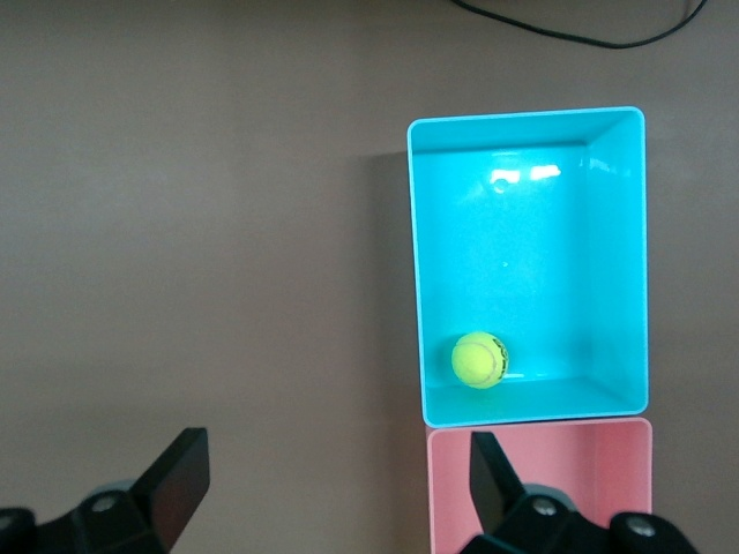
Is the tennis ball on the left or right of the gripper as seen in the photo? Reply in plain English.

It's right for the tennis ball.

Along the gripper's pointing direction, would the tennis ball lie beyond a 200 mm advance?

Yes.

